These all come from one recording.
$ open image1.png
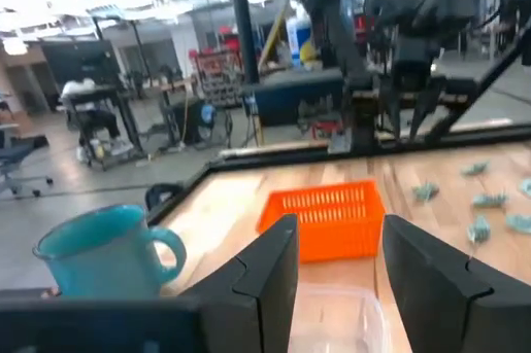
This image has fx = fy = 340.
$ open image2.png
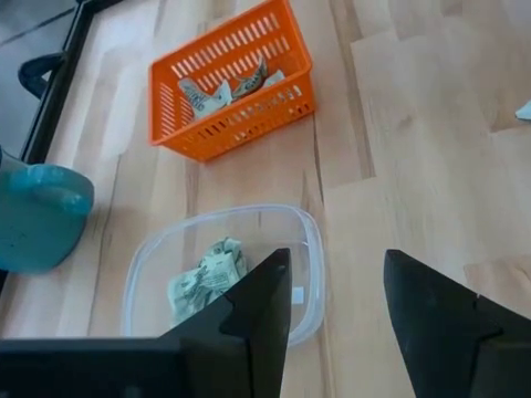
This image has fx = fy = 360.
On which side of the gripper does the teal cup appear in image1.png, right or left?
Left.
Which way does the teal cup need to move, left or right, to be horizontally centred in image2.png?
Right.
